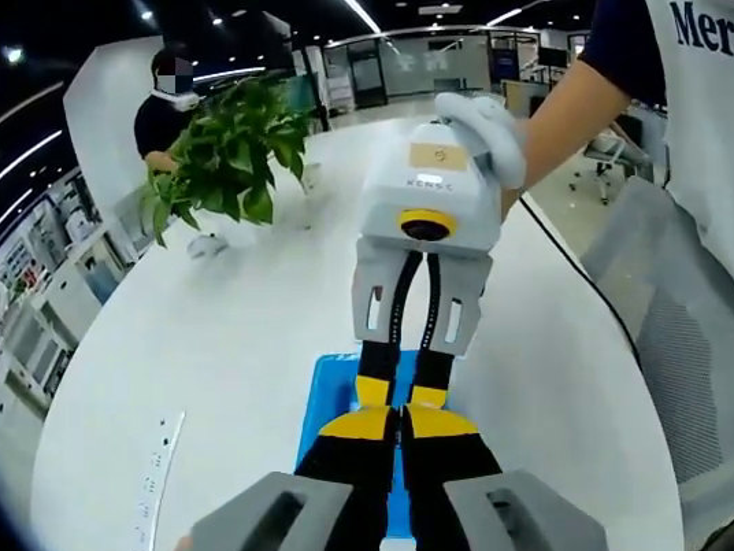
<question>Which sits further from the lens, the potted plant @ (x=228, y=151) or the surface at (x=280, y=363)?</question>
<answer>The potted plant @ (x=228, y=151).</answer>
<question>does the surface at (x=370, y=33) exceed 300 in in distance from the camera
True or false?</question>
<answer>False.</answer>
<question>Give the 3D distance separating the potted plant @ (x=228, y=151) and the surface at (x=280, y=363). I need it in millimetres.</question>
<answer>345 mm.</answer>
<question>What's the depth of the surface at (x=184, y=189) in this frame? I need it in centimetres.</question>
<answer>44.0 cm.</answer>
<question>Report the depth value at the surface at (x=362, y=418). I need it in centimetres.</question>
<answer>9.7 cm.</answer>
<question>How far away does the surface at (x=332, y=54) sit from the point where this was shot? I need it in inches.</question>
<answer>196.0 in.</answer>
